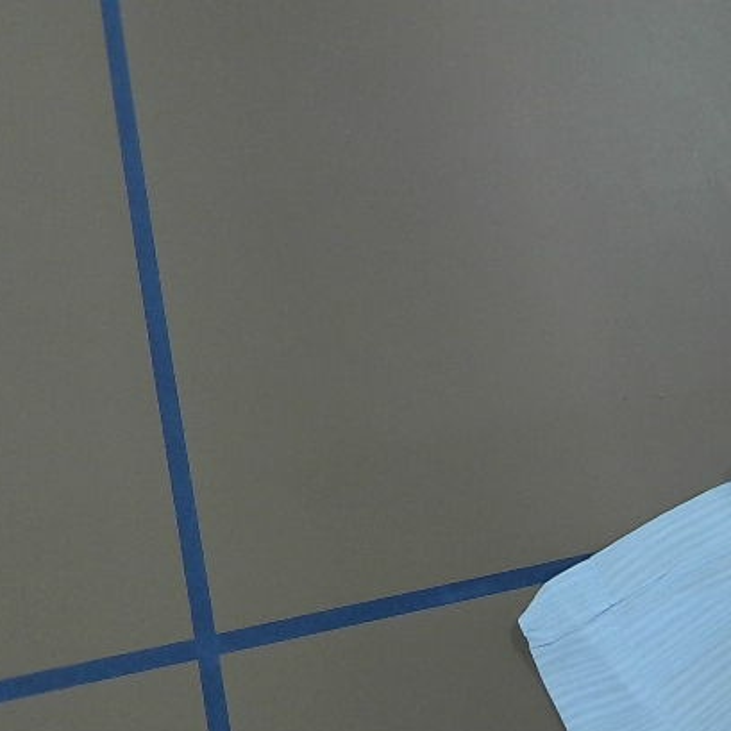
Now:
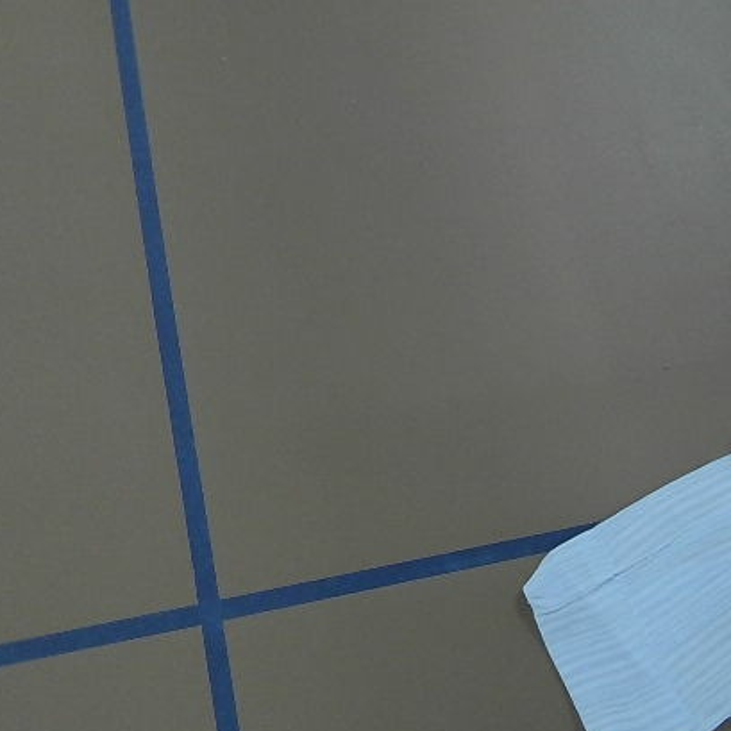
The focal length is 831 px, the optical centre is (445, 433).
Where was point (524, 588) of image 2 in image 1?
[520, 621]
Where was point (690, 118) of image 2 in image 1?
[685, 145]
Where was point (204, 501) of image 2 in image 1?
[201, 535]
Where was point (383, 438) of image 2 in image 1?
[379, 470]
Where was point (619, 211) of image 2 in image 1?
[614, 240]
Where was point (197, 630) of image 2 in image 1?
[193, 664]
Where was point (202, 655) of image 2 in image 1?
[199, 689]
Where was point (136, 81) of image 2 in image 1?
[132, 113]
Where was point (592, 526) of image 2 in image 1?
[588, 556]
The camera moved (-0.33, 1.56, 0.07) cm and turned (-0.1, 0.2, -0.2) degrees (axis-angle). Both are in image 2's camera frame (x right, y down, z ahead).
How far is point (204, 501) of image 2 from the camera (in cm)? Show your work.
In image 1: (201, 535)
Lens distortion: small
With the camera's turn undone = (201, 535) rotated by (0.1, -0.2, 0.2) degrees = (198, 533)
Disparity in y = 533 - 501 = 32 px
Pixels from centre = 533 - 433 = 100 px
Depth = (focal length · move down - pixels from centre · move ahead) / disparity = (831 · 1.56 - 100 · 0.07) / 32 = (1296.36 - 7) / 32 = 1289.36 / 32 = 40.3 cm
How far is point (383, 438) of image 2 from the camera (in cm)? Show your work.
In image 1: (379, 470)
Lens distortion: small
With the camera's turn undone = (379, 470) rotated by (0.1, -0.2, 0.2) degrees = (376, 468)
Disparity in y = 468 - 438 = 30 px
Pixels from centre = 468 - 433 = 35 px
Depth = (focal length · move down - pixels from centre · move ahead) / disparity = (831 · 1.56 - 35 · 0.07) / 30 = (1296.36 - 2.45) / 30 = 1293.91 / 30 = 43.1 cm
